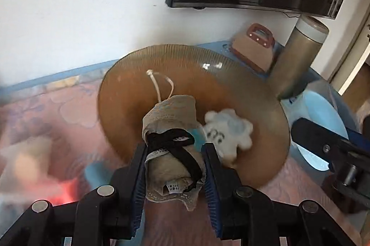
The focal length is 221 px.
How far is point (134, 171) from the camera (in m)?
0.094
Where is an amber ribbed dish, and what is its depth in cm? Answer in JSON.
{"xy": [176, 65], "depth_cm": 38.1}
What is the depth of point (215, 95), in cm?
39.1
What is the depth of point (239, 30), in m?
0.628
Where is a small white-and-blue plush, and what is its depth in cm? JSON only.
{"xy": [228, 133], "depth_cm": 30.3}
